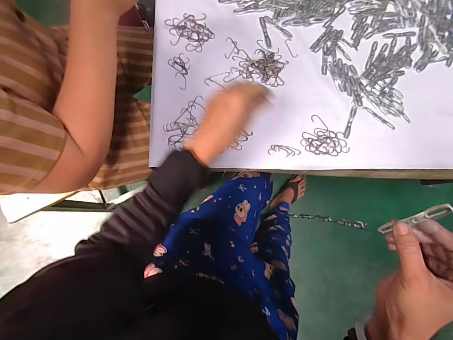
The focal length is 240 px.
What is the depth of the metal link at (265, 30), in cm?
48.7
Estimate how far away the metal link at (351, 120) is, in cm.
46.6
